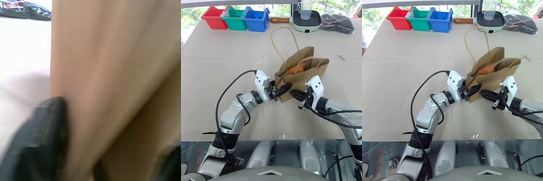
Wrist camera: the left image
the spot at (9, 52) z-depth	25 cm
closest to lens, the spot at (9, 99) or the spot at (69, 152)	the spot at (69, 152)
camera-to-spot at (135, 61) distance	7 cm
